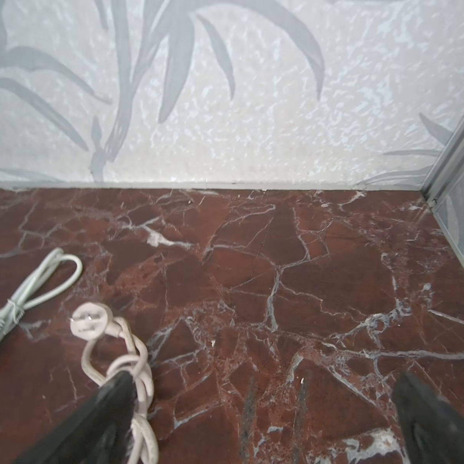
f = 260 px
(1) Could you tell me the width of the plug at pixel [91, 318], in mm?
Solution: 38 millimeters or so.
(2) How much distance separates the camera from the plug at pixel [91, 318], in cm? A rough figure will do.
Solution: Somewhere near 27 centimeters.
